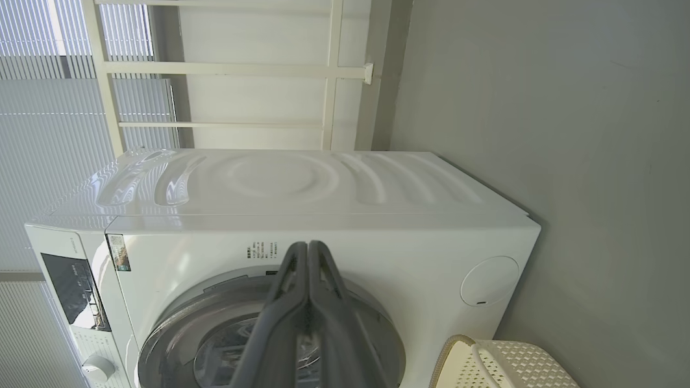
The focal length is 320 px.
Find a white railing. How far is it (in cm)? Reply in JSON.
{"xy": [109, 67], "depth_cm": 100.0}
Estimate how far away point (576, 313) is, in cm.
47.5
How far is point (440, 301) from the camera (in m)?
0.561
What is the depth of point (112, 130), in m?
1.080
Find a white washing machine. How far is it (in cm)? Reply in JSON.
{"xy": [161, 244], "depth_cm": 46.3}
